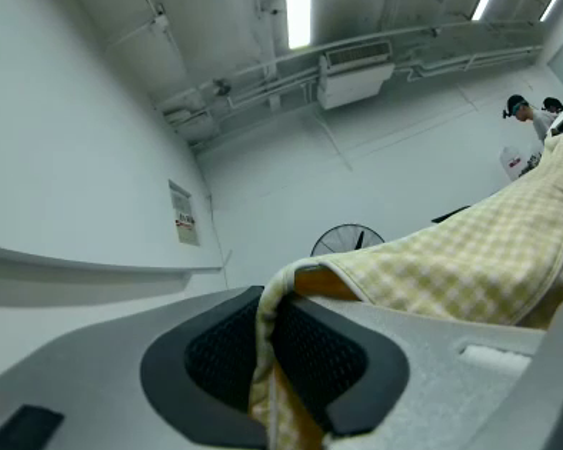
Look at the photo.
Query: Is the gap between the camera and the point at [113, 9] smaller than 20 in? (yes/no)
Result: no
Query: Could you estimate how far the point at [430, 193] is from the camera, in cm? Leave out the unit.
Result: 244.6
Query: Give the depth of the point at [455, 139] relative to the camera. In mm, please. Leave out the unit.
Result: 2538
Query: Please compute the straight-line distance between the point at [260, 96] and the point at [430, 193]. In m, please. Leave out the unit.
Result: 2.446
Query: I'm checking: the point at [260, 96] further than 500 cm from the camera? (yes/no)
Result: no
